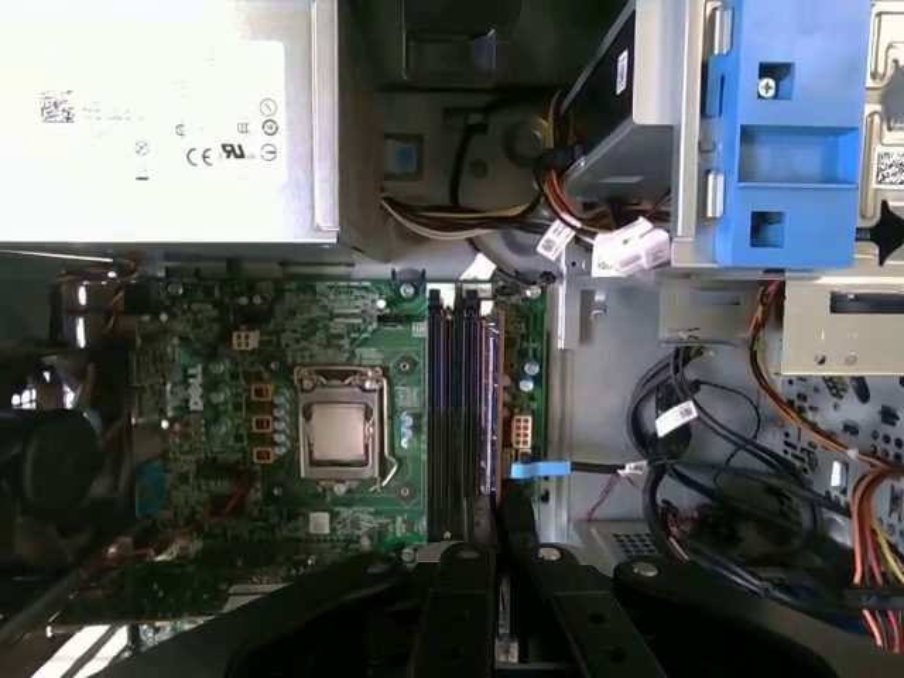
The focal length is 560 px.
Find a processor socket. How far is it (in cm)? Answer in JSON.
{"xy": [343, 430], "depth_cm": 32.2}
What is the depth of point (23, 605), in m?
0.20
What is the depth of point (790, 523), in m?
0.30
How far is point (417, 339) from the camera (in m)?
0.32
